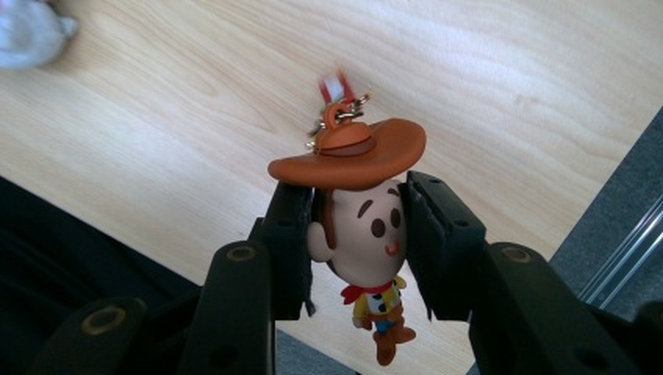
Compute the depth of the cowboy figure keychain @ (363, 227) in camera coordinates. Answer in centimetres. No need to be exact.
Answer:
Around 9 centimetres.
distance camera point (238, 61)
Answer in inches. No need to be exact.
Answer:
Maybe 9 inches.
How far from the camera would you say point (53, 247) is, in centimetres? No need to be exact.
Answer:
About 28 centimetres.
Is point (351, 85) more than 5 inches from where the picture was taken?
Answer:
yes
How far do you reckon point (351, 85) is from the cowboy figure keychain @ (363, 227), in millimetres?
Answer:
Best guess: 172 millimetres.
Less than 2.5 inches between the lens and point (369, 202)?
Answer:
no
